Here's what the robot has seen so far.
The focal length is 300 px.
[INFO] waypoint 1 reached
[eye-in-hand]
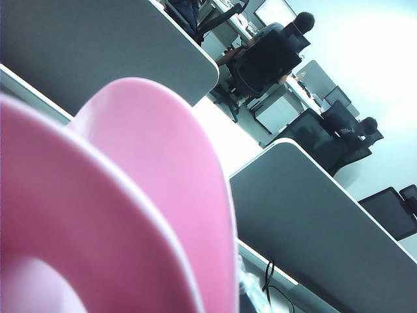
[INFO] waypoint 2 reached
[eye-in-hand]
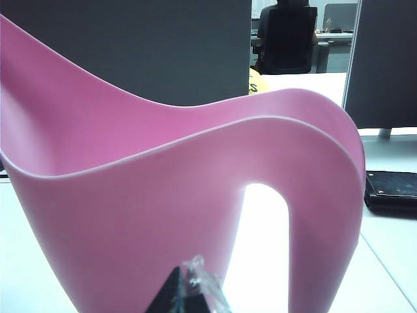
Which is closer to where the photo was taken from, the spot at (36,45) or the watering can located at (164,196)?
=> Comparing the spot at (36,45) and the watering can located at (164,196), the smaller distance from the camera belongs to the watering can located at (164,196).
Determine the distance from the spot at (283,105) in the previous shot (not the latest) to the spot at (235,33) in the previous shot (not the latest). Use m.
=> Going straight from the spot at (283,105) in the previous shot (not the latest) to the spot at (235,33) in the previous shot (not the latest) covers 1.16m.
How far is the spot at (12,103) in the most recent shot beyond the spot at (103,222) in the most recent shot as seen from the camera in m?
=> The distance from the camera to the spot at (12,103) in the most recent shot exceeds that to the spot at (103,222) in the most recent shot by 0.07m.
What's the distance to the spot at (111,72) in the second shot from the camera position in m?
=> Measured from the camera, the spot at (111,72) in the second shot is 0.57m away.
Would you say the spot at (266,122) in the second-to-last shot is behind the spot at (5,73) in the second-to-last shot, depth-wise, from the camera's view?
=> yes
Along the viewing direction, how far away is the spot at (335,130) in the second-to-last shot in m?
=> Seen from the camera, the spot at (335,130) in the second-to-last shot lies at a depth of 2.01m.
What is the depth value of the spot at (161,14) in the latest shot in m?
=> Measured from the camera, the spot at (161,14) in the latest shot is 0.53m away.
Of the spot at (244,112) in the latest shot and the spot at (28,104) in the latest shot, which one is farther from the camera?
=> In terms of distance to the camera, between the spot at (28,104) in the latest shot and the spot at (244,112) in the latest shot the larger belongs to the spot at (28,104) in the latest shot.
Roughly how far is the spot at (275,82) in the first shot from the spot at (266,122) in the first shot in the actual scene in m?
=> Measured point to point, the spot at (275,82) in the first shot and the spot at (266,122) in the first shot are 1.00m apart.
